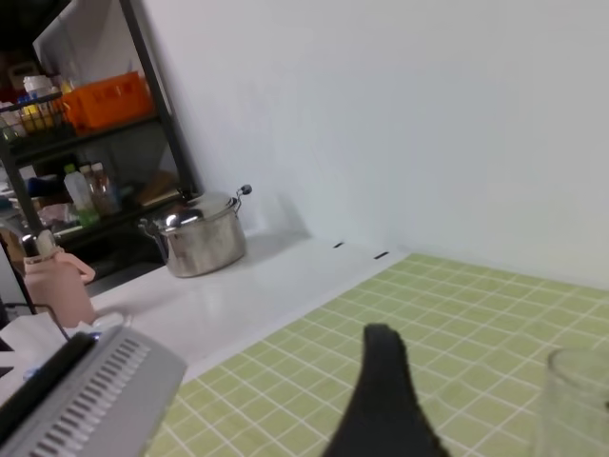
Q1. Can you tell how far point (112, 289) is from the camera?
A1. Around 4.5 ft.

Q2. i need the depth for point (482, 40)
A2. Around 2.6 ft.

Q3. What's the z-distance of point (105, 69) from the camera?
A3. Around 7.0 ft.

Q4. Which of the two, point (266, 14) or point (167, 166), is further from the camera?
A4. Point (167, 166).

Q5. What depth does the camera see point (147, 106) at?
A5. Around 6.5 ft.

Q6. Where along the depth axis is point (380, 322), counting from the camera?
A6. Around 2.8 ft.

